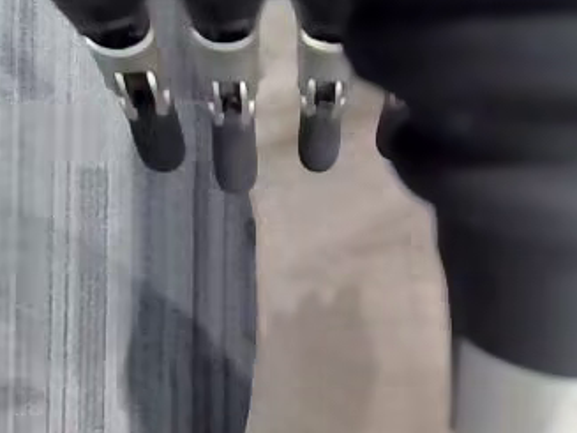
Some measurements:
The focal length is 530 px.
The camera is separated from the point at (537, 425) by 67 mm.
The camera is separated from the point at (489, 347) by 66 mm.
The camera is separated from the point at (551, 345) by 61 mm.
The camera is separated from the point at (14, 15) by 603 mm.
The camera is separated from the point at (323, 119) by 174 mm.
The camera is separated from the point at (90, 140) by 619 mm.
